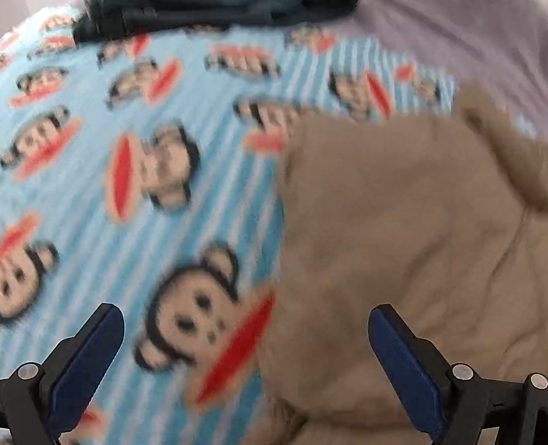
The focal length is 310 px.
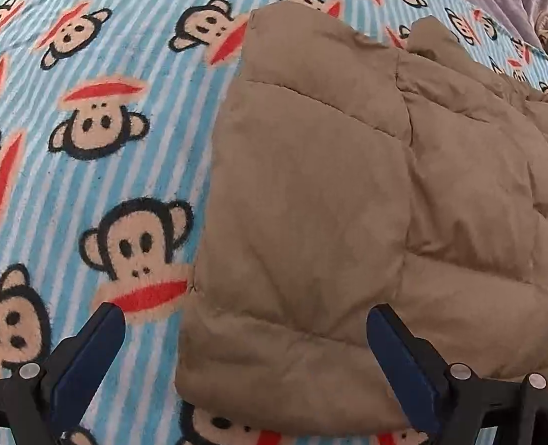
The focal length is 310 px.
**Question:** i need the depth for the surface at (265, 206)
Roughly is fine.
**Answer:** It's roughly 155mm from the lens.

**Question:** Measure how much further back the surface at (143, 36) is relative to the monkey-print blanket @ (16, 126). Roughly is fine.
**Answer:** Close to 40mm.

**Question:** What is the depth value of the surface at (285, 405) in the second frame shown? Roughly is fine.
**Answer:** About 149mm from the camera.

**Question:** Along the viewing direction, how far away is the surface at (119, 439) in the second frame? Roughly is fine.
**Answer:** Roughly 143mm from the viewpoint.

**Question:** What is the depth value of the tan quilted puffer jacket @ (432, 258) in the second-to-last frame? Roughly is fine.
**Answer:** The depth is 150mm.

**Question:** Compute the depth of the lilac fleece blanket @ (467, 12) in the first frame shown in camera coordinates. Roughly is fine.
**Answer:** 512mm from the camera.

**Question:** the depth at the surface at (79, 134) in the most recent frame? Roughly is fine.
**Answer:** Depth: 182mm.

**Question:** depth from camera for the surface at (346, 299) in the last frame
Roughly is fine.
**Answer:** The camera is 160mm from the surface at (346, 299) in the last frame.

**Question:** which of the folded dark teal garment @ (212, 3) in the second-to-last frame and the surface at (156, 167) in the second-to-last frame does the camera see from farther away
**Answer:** The folded dark teal garment @ (212, 3) in the second-to-last frame sits farther back.

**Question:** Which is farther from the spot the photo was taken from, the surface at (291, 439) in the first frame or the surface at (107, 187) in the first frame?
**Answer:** Probably the surface at (107, 187) in the first frame.

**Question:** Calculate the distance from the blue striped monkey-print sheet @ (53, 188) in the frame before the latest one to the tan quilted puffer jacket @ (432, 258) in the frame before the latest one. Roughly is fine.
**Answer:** About 252mm apart.

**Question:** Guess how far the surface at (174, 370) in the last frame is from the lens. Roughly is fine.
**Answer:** Approximately 165mm.

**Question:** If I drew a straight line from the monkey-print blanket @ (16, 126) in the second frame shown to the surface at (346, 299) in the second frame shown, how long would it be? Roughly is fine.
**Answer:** approx 265mm

